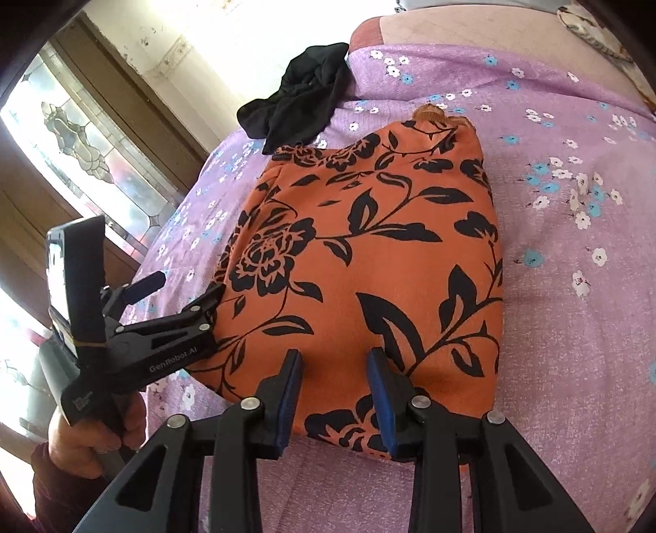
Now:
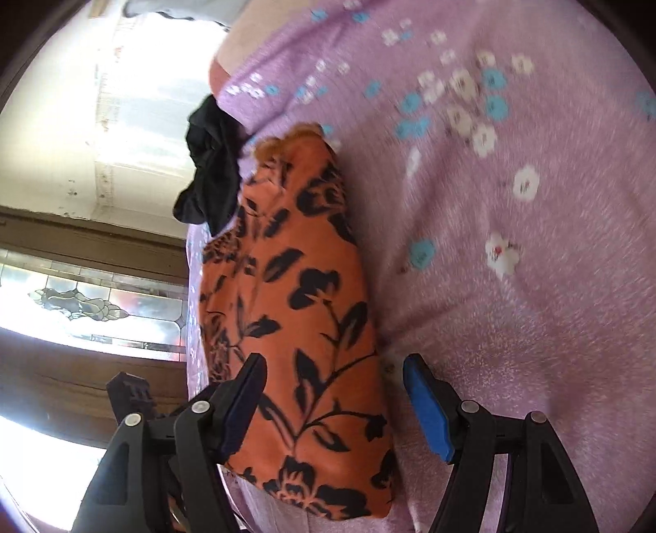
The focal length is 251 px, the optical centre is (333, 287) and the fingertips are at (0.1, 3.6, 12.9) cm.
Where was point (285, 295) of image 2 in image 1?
[450, 218]
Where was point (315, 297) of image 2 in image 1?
[483, 234]
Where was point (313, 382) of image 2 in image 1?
[465, 301]
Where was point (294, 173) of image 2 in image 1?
[460, 145]
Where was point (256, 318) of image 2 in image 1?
[401, 222]
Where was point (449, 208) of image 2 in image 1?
[555, 242]
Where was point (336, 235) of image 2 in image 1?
[492, 206]
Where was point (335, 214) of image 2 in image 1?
[490, 193]
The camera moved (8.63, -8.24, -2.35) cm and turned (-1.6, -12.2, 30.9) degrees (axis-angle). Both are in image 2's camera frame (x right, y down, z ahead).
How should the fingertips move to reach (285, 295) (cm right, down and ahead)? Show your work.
Same point in image 1: (450, 218)
Lens distortion: large, but it mostly cancels out here
Without the rotation = (450, 218) rotated by (1.6, 12.2, -30.9) degrees = (458, 130)
Parallax in x = 458 − 285 = 173 px
Pixels from centre = 458 − 333 = 125 px
Depth = (focal length × move right − pixels from centre × move ahead) / parallax = (251 × 8.63 − 125 × (-2.35)) / 173 = (2166.13 − (-293.75)) / 173 = 2459.88 / 173 = 14.2 cm
Right of the camera = (x − centre x) × depth / focal length = (285 − 333) × 14.2 / 251 = -2.7 cm
Down from the camera = (y − centre y) × depth / focal length = (295 − 287) × 14.2 / 251 = 0.5 cm
From the fingertips = (right, down, depth) − fingertips = (-2.7, 0.5, 14.2) − (0.1, 3.6, 12.9) = (-2.8, -3.1, 1.3) cm
Would closing now pinch that exact spot? no
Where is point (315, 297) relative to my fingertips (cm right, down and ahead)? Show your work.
Same point in image 1: (483, 234)
Lens distortion: too large to triangulate
Depth ≈ 12.6 cm
Right of the camera = (x − centre x) × depth / focal length = (315 − 333) × 12.6 / 251 = -0.9 cm
Down from the camera = (y − centre y) × depth / focal length = (297 − 287) × 12.6 / 251 = 0.5 cm
From the fingertips = (right, down, depth) − fingertips = (-0.9, 0.5, 12.6) − (0.1, 3.6, 12.9) = (-1.0, -3.1, -0.3) cm
Would closing now pinch that exact spot? no
